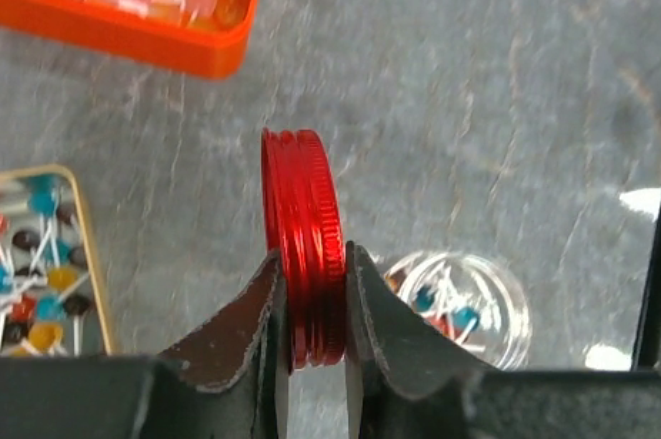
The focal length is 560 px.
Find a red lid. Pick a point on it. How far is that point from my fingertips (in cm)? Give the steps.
Where the fingertips would meet: at (318, 260), depth ≈ 14.9 cm
Red lid: at (299, 194), depth ≈ 12.3 cm
Ahead = object depth − fingertip depth = 12.3 − 14.9 = -2.6 cm
Right of the fingertips ≈ -0.4 cm
Down from the fingertips ≈ -1.8 cm
Straight-line distance = √(ahead² + right² + down²) = √((-2.6)² + (-0.4)² + (-1.8)²) = 3.2 cm
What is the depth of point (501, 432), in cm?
3.1
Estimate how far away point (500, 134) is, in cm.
42.8
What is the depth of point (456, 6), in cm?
44.6
